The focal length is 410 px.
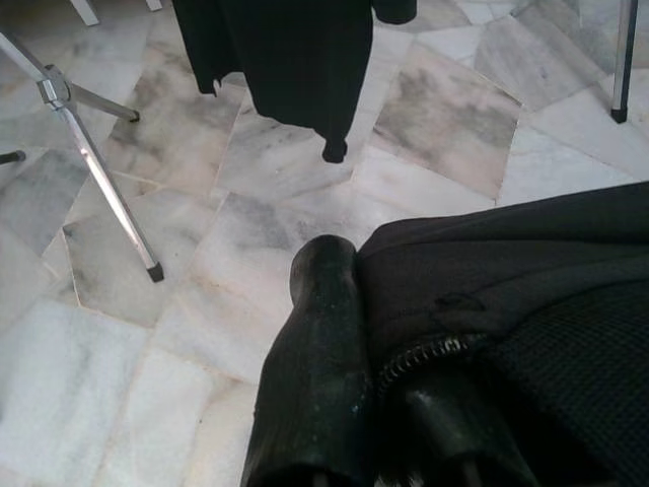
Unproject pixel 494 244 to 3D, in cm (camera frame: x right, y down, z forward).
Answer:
(3.6, -0.1, 8.7)

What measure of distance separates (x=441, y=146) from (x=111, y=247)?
72.1 centimetres

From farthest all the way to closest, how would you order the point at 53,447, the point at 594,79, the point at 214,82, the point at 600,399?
the point at 594,79, the point at 214,82, the point at 53,447, the point at 600,399

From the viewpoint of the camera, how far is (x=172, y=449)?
66.6 centimetres

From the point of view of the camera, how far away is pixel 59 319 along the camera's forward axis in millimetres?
757

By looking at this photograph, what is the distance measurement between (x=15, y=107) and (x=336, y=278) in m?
1.241

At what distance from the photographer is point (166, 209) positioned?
0.847m

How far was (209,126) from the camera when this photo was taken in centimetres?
93.7

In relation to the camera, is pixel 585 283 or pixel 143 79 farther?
pixel 143 79

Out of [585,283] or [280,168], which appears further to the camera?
[280,168]

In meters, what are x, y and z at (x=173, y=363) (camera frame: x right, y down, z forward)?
(-0.262, 0.203, 0.712)

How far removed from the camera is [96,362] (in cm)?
71.9

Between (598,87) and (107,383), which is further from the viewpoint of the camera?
(598,87)

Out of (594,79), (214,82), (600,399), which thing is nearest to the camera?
(600,399)

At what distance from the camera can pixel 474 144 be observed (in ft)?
2.916

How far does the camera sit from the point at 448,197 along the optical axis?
835 millimetres

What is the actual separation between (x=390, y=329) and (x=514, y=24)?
1.244 meters

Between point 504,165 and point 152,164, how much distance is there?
0.760 metres

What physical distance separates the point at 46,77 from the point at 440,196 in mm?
710

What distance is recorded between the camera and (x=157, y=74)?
101.9cm

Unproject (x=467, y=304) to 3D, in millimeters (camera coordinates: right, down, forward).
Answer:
(23, 9, 65)

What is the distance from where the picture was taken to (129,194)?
866 mm
